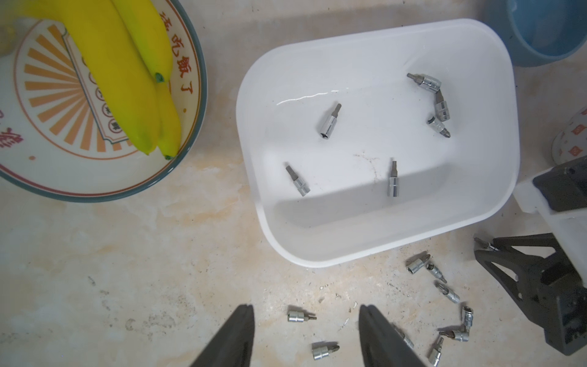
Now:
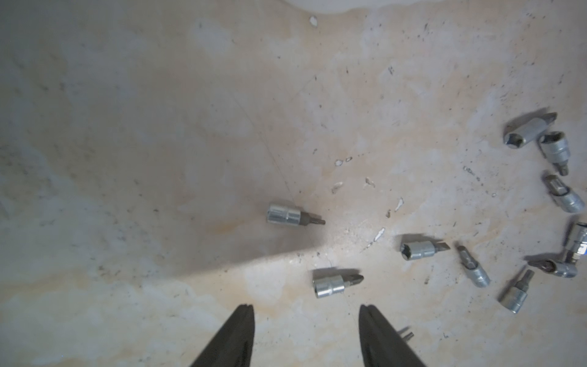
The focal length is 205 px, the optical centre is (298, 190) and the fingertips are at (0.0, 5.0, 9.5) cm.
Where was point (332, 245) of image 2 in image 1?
[321, 329]
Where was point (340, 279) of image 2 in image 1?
[326, 349]
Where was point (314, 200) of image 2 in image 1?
[310, 306]
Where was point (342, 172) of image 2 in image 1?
[324, 292]
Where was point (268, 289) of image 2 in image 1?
[288, 355]
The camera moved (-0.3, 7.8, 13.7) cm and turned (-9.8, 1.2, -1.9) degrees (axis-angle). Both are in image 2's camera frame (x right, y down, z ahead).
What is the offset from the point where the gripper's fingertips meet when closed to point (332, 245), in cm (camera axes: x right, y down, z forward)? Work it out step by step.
Same point in image 1: (321, 329)
Lens distortion: small, but non-square pixels can throw off triangulation
Depth ≈ 12.6 cm
Right of the camera ≈ 2.1 cm
Down from the camera ≈ 3.2 cm
Offset = (right, down, depth) - fingertips = (2.1, 3.2, 12.6) - (0.0, 5.0, 9.5) = (2.1, -1.8, 3.1) cm
Is that point where the fingertips would close? no
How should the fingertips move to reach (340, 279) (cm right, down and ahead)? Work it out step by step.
Same point in image 1: (326, 349)
Lens distortion: small
With the camera's turn undone = (326, 349) rotated by (9.8, -1.2, 1.9) degrees = (315, 299)
Shift in x = 315 - 340 = -25 px
Pixels from centre = 315 - 298 = 17 px
Depth = (focal length · move right - pixels from centre · move ahead) / shift = (205 · (-0.3) - 17 · 13.7) / (-25) = (-61.5 - 232.9) / (-25) = -294.4 / (-25) = 11.8 cm
Right of the camera ≈ 2.4 cm
Down from the camera ≈ 4.8 cm
Offset = (right, down, depth) - fingertips = (2.4, 4.8, 11.8) - (0.0, 5.0, 9.5) = (2.4, -0.2, 2.3) cm
Is that point where the fingertips would close? no
